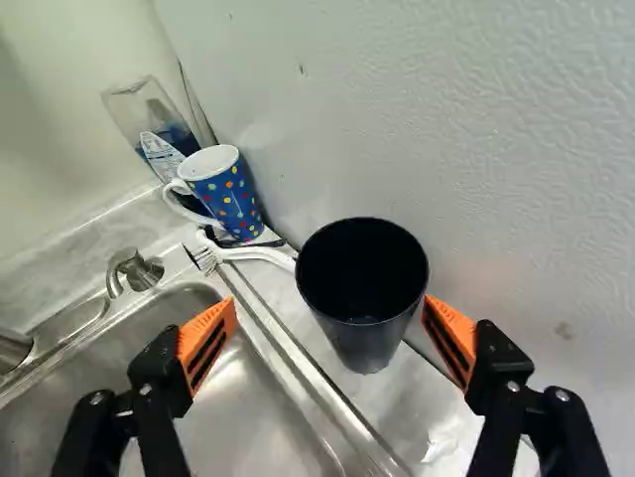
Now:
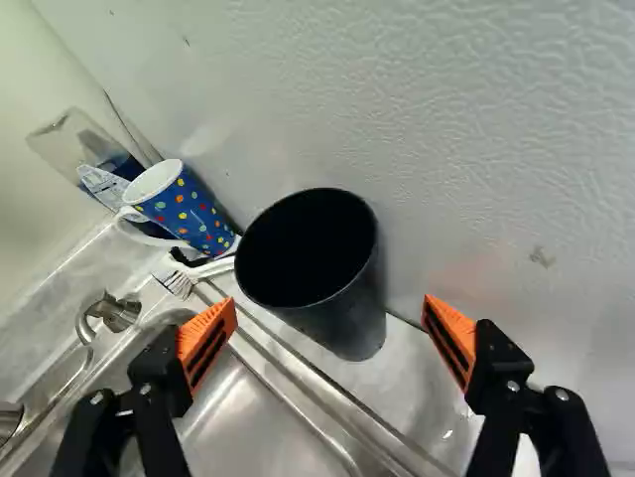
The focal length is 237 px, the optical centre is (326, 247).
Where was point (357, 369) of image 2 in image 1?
[360, 380]
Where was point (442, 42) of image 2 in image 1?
[542, 160]
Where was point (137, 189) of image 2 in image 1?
[191, 166]
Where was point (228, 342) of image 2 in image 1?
[242, 326]
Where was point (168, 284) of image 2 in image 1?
[197, 259]
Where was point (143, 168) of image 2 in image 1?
[197, 144]
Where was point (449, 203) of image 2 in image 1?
[500, 268]
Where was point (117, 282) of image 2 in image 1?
[144, 243]
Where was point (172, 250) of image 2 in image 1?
[205, 227]
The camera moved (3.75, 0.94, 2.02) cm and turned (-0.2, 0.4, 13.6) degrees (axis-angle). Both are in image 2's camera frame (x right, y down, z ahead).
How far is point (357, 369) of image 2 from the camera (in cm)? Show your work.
Match in image 1: (360, 380)
Lens distortion: small
Corrected for the turn = (360, 380) rotated by (0.2, -0.4, -13.6) degrees = (388, 367)
Disparity in x = 388 - 357 = 31 px
Pixels from centre = 388 - 326 = 62 px
Depth = (focal length × move right - pixels from centre × move ahead) / disparity = (237 × 3.75 - 62 × 2.02) / 31 = (888.75 - 125.24) / 31 = 763.51 / 31 = 24.6 cm
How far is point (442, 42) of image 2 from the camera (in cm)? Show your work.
Match in image 1: (542, 160)
Lens distortion: small
Corrected for the turn = (542, 160) rotated by (0.2, -0.4, -13.6) degrees = (513, 112)
Disparity in x = 513 - 442 = 71 px
Pixels from centre = 513 - 326 = 187 px
Depth = (focal length × move right - pixels from centre × move ahead) / disparity = (237 × 3.75 - 187 × 2.02) / 71 = (888.75 - 377.74) / 71 = 511.01 / 71 = 7.2 cm
